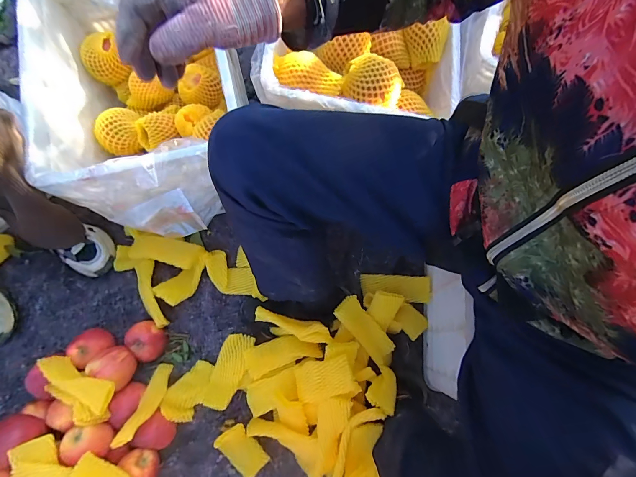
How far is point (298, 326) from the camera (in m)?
0.69
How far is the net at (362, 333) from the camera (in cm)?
71.6
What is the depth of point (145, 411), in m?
0.66
